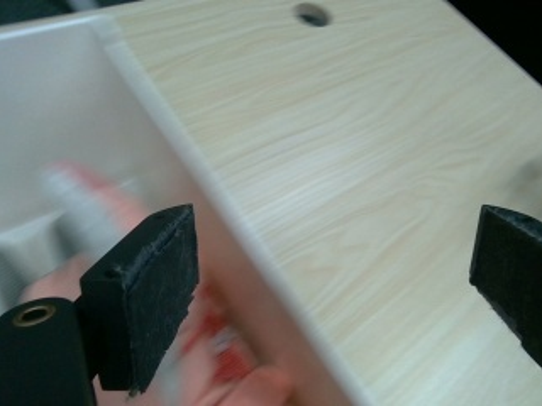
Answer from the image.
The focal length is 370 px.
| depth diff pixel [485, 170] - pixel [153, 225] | 31.6 centimetres. |
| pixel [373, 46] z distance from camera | 46.6 centimetres. |
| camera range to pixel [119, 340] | 6.6 centimetres. |
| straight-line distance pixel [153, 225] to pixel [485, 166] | 42.1 centimetres. |
